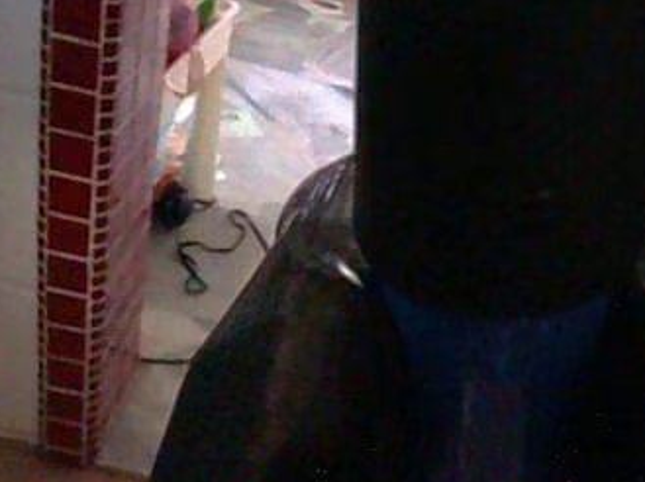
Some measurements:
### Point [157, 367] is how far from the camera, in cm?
Roughly 118 cm.

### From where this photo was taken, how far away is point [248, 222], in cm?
Maybe 150 cm.

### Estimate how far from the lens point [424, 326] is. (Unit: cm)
Maybe 7 cm.

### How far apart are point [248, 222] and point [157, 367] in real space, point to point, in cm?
Close to 40 cm.

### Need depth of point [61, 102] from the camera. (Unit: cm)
The depth is 76 cm.

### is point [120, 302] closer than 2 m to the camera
Yes

